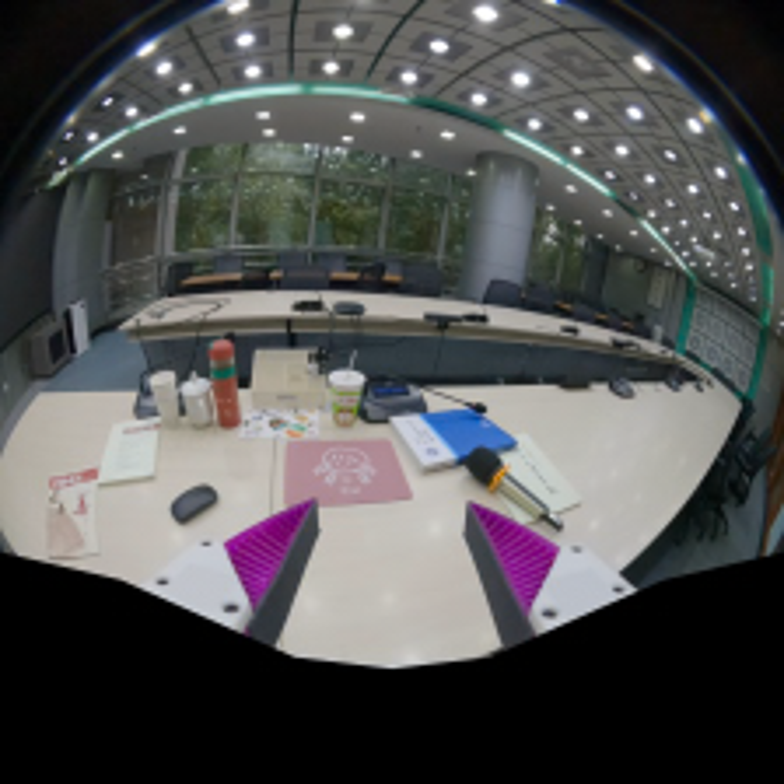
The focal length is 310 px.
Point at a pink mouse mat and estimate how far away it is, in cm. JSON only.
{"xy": [348, 467], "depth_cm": 66.1}
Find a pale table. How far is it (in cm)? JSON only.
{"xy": [386, 561], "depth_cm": 45.8}
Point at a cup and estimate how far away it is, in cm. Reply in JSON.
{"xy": [348, 397], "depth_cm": 75.1}
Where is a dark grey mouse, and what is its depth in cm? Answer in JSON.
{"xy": [194, 502], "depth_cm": 45.9}
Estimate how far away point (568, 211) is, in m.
5.219
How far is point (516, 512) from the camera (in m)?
0.573
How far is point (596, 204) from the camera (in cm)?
415.6
